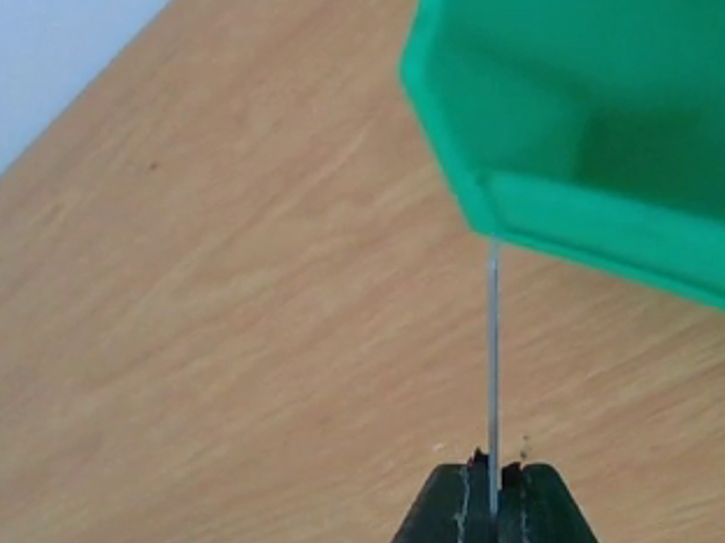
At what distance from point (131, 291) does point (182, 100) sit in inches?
4.18

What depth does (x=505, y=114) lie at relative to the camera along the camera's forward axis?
27.7 centimetres

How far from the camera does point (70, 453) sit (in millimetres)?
537

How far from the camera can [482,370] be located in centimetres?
32.5

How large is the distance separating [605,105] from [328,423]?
0.172m

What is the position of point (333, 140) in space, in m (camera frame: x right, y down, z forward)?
(-0.012, -0.058, 0.404)

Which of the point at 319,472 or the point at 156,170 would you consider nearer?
the point at 319,472

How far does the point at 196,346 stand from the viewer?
45.9cm

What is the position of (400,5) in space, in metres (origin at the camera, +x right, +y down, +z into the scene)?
(0.016, -0.114, 0.384)

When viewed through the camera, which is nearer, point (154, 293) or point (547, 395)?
point (547, 395)

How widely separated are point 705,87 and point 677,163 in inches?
1.00

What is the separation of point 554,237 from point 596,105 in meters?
0.058

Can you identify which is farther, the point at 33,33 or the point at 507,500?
the point at 33,33

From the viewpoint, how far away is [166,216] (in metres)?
0.500

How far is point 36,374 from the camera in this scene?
1.914ft

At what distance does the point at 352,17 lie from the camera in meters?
0.408

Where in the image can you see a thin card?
(493, 358)

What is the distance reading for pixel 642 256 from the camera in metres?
0.244
